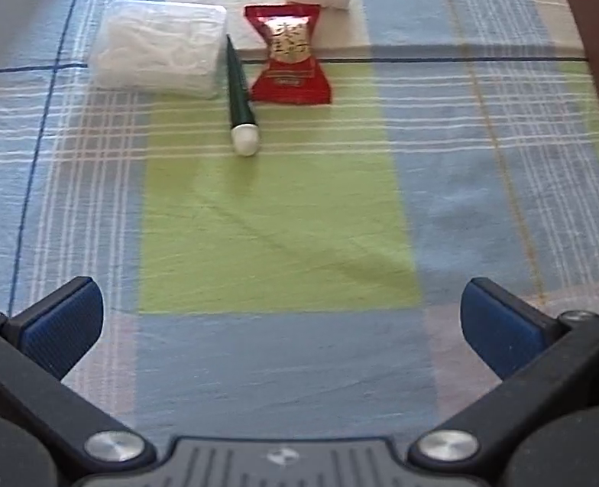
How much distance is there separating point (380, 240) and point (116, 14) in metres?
0.216

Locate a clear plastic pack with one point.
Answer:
[158,47]

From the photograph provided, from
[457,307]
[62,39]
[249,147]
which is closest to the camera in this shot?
[457,307]

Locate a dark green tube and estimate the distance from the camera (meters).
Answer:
(241,95), 0.327 meters

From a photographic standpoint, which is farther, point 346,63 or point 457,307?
point 346,63

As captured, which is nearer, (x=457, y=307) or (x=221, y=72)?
(x=457, y=307)

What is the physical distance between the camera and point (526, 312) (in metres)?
0.112

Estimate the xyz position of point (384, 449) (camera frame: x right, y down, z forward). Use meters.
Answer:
(0.010, 0.025, 0.066)

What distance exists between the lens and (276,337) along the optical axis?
0.922 ft

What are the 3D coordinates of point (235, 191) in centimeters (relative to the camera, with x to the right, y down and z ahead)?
(-3.6, -2.9, 31.6)

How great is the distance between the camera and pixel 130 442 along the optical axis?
6.6cm

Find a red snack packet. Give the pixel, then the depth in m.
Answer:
[290, 54], 0.332 m

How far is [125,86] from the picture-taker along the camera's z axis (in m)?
0.339

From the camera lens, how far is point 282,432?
26.1 cm

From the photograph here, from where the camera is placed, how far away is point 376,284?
0.296 metres

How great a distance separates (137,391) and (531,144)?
273 millimetres

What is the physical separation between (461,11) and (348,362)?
10.61 inches

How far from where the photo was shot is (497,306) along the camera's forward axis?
0.397 ft

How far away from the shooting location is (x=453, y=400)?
27.1cm

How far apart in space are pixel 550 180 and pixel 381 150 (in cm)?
10.9
